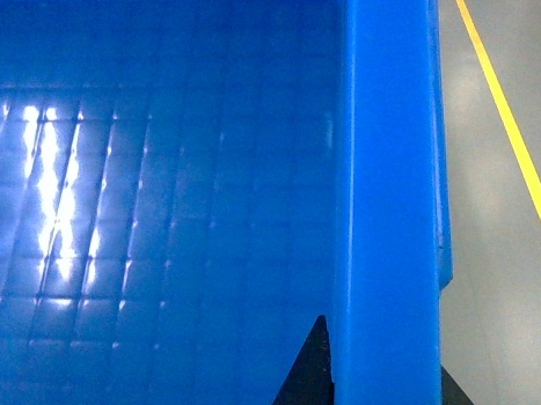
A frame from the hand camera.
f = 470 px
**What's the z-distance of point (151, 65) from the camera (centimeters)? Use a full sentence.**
The z-distance from the camera to point (151, 65) is 28.5 centimeters.

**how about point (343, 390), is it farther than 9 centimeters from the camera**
No.

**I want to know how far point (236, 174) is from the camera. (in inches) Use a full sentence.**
Point (236, 174) is at a depth of 10.1 inches.

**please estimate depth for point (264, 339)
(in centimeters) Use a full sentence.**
The camera sees point (264, 339) at a depth of 22.7 centimeters.

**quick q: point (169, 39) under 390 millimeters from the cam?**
Yes.

